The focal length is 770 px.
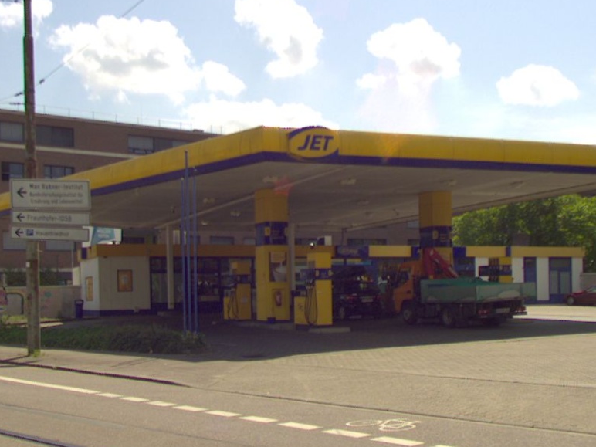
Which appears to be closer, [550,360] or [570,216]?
[550,360]

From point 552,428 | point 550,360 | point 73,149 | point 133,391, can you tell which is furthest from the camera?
point 73,149

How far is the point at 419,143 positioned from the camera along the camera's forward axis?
2197cm

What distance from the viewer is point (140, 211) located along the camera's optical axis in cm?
3195

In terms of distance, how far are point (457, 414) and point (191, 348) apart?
9589mm

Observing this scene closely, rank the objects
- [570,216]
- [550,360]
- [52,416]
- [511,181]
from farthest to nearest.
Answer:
[570,216], [511,181], [550,360], [52,416]

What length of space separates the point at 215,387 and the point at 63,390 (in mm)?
2572

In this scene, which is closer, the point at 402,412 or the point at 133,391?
the point at 402,412

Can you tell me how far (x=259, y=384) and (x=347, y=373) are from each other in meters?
1.77

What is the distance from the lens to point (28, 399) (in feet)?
37.3

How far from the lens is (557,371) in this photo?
13.8 m

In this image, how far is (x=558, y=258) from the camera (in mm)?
50212

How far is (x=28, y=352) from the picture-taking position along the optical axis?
70.5 ft

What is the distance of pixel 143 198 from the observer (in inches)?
1081

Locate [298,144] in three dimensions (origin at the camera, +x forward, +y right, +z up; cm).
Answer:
(1996, -2, 193)

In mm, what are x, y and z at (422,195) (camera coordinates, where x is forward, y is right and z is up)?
(29689, 4656, 977)

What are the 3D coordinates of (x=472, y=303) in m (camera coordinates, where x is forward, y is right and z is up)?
(22.54, 5.02, -2.25)

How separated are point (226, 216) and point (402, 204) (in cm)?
798

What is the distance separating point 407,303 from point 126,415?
59.8ft

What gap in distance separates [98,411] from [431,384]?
17.7 ft

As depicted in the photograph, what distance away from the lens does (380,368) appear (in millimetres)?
14668

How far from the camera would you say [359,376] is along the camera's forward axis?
13.6 meters

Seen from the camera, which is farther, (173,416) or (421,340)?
(421,340)
